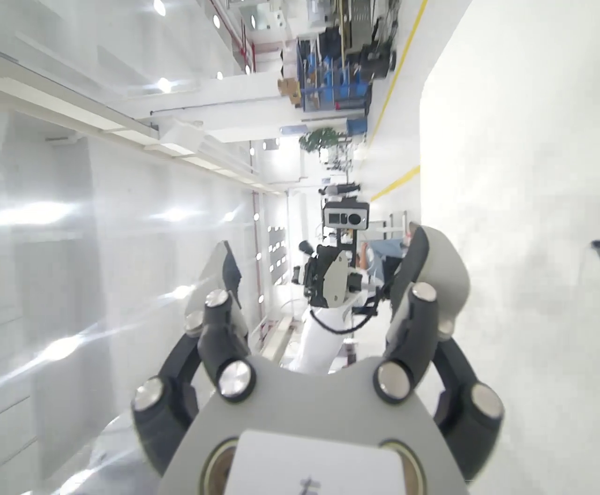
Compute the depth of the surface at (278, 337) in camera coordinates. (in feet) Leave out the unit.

21.6

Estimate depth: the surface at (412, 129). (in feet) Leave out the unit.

8.0

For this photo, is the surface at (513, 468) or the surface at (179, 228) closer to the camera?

surface at (513, 468)

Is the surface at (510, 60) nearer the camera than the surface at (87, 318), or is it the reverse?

surface at (510, 60)

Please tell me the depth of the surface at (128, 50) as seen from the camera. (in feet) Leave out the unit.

12.9

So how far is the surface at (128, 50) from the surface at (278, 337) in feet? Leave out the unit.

25.1

